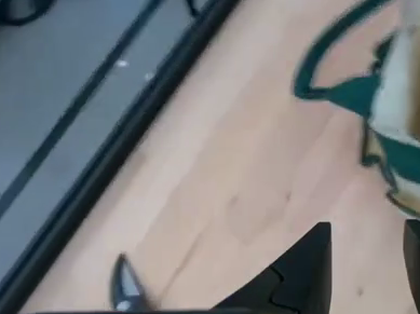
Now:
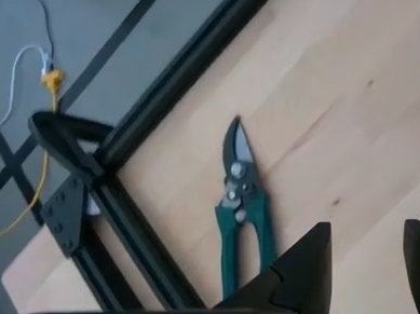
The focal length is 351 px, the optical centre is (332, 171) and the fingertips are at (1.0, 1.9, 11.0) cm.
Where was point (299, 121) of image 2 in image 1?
[179, 245]
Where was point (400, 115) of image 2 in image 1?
[263, 221]
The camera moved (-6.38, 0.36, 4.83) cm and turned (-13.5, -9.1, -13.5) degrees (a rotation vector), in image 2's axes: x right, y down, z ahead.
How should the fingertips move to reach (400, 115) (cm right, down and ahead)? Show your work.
In image 1: (263, 221)
Lens distortion: small
Corrected for the turn = (263, 221) rotated by (13.5, 9.1, 13.5) degrees = (320, 128)
Parallax in x = 320 - 400 = -80 px
Pixels from centre = 320 - 332 = -12 px
Depth = (focal length · move right - pixels from centre · move ahead) / parallax = (351 · (-6.38) - (-12) · 4.83) / (-80) = (-2239.38 - (-57.96)) / (-80) = -2181.42 / (-80) = 27.3 cm
Right of the camera = (x - centre x) · depth / focal length = (400 - 332) · 27.3 / 351 = 5.3 cm
Down from the camera = (y - centre y) · depth / focal length = (115 - 171) · 27.3 / 351 = -4.4 cm
From the fingertips = (right, down, depth) - fingertips = (5.3, -4.4, 27.3) - (1.0, 1.9, 11.0) = (4.3, -6.3, 16.3) cm
Between the fingers? no
